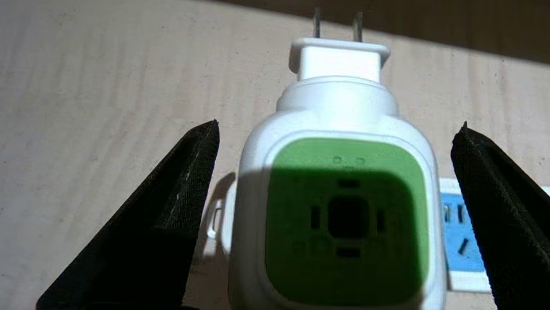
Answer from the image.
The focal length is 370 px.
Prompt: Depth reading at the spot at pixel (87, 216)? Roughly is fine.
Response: That's 194 mm.

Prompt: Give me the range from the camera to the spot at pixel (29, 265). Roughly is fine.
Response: The depth is 188 mm.

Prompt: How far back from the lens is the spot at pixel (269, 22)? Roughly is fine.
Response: 226 mm or so.

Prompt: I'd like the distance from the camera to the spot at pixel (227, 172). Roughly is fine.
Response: The spot at pixel (227, 172) sits about 201 mm away.

